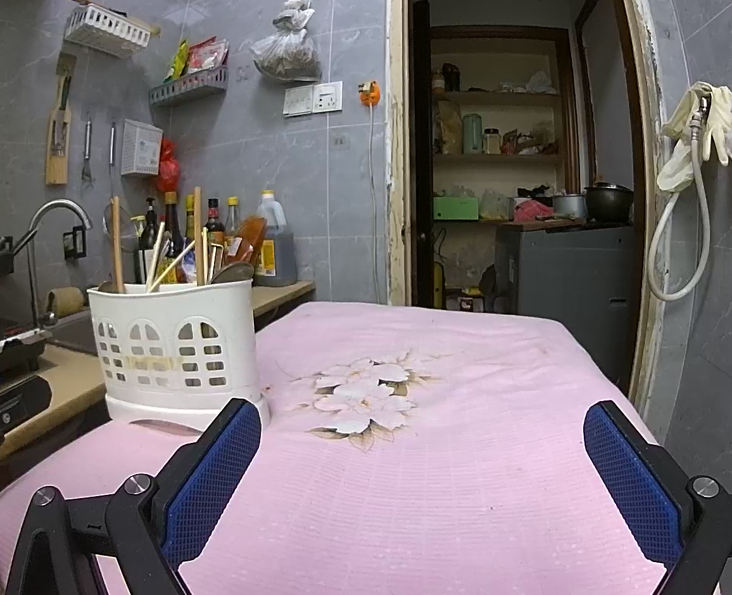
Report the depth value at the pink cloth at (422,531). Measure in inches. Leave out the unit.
7.6
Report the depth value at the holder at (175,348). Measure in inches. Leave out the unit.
11.7
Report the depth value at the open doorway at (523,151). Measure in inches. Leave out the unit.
77.7
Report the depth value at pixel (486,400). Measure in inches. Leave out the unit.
13.7
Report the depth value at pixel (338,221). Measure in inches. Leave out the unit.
40.0
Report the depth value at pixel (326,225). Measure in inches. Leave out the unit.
40.3
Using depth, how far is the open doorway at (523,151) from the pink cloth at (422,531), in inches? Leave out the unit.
86.5
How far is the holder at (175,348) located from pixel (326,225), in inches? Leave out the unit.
30.1
